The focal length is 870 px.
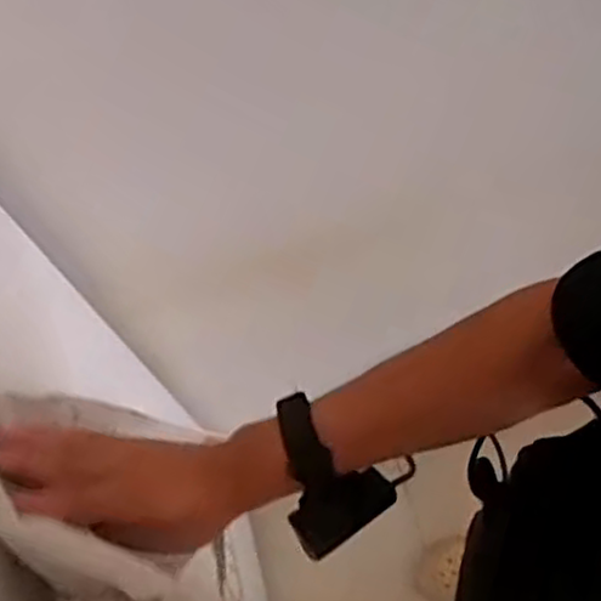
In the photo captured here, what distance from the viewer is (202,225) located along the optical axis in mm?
842

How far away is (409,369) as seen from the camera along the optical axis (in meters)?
0.564

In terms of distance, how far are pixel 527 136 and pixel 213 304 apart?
1.249ft

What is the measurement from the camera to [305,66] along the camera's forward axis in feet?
2.224

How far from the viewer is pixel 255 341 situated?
3.090 feet

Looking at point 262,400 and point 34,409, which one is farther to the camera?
point 262,400

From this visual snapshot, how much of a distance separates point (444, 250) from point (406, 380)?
284 mm

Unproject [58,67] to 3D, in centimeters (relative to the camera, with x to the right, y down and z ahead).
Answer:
(-18.7, -18.3, 71.1)

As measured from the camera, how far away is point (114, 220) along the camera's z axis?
2.766 ft

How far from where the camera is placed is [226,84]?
0.716 meters

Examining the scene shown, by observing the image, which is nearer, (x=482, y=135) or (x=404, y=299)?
(x=482, y=135)

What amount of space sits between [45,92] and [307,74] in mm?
215

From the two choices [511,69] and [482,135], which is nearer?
[511,69]

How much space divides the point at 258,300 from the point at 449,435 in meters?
0.384

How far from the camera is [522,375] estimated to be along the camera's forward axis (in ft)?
1.722

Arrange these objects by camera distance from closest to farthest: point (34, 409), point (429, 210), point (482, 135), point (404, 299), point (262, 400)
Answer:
point (34, 409) < point (482, 135) < point (429, 210) < point (404, 299) < point (262, 400)

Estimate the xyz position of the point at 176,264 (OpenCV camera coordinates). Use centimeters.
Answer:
(-12.1, -3.6, 88.0)

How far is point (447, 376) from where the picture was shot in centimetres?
54.7

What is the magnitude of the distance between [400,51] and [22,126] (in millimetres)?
326

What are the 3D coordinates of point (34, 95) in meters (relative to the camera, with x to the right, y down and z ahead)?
(-0.212, -0.165, 0.731)

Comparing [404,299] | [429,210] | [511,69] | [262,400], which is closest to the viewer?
[511,69]

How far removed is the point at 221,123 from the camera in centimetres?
74.8

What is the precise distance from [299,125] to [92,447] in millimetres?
321
